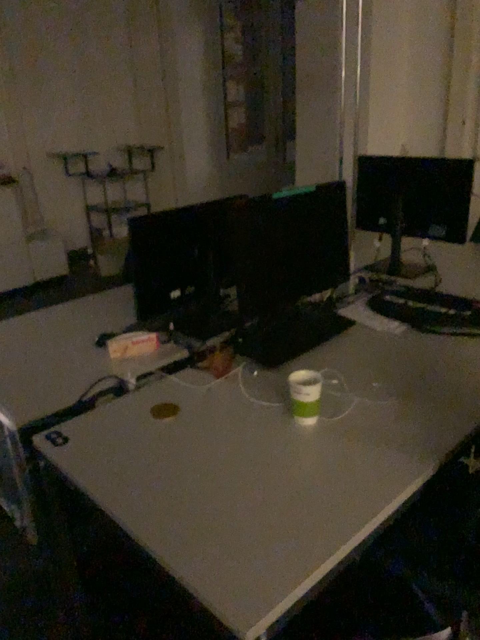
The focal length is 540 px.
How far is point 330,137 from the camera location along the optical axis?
3355 mm

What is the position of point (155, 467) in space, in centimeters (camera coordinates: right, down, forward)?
(-19, 36, 125)

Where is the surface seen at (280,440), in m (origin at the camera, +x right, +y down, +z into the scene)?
(0.10, 0.32, 1.35)

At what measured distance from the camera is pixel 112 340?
188 centimetres

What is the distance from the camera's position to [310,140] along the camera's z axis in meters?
3.34

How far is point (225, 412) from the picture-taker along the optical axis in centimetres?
149

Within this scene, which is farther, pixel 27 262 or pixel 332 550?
pixel 27 262

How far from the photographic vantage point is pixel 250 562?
37.8 inches

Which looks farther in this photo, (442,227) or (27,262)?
(27,262)

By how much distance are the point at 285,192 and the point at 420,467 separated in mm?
926

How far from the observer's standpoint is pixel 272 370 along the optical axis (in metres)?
1.70

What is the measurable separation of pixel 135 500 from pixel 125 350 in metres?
0.75

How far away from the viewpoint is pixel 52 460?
134 cm

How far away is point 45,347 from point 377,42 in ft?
9.80

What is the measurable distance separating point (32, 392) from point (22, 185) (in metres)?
3.65

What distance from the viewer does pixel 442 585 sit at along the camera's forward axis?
139 centimetres

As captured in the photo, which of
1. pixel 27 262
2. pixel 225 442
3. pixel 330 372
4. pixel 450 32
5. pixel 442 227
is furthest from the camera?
pixel 27 262

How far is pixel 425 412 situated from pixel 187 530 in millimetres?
728

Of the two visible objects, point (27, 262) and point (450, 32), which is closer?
point (450, 32)

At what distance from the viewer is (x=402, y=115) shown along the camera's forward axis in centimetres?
388

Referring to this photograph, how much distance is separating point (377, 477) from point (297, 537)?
0.26 m

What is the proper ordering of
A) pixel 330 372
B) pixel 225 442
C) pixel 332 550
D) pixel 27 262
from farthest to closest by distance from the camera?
pixel 27 262 > pixel 330 372 > pixel 225 442 > pixel 332 550

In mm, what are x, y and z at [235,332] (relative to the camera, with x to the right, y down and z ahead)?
(-13, 66, 1829)
